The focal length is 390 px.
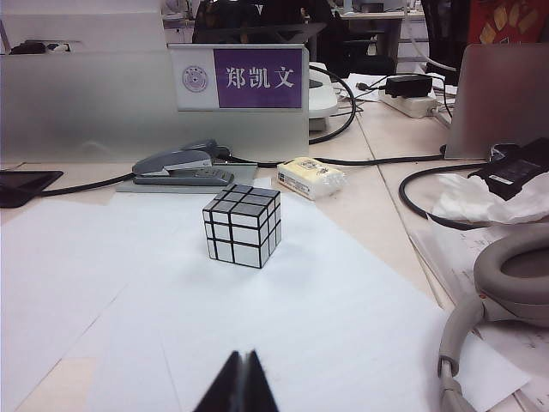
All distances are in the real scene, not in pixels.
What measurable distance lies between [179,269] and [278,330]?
126mm

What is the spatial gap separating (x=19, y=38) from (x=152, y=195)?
45.7 cm

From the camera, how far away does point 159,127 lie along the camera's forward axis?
0.59 metres

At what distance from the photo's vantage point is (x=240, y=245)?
368mm

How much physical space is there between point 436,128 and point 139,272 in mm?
592

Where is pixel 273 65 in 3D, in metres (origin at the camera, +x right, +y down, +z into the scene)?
(-0.008, -0.189, 0.531)

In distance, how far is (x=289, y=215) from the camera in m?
0.46

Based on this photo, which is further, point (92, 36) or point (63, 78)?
point (92, 36)

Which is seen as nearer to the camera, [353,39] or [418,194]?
[418,194]

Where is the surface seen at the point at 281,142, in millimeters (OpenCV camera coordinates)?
(4, -95, 589)

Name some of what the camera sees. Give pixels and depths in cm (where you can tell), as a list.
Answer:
- stapler [180,166]: 52.9 cm
- silver mirror cube [242,224]

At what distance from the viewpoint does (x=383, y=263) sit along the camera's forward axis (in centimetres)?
37.7

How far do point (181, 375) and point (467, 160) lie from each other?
0.51 m

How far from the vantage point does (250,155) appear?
0.60 meters

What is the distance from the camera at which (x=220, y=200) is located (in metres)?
0.38

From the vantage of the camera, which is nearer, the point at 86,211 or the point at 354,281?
the point at 354,281

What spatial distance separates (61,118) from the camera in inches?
23.63

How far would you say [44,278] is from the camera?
0.37 meters
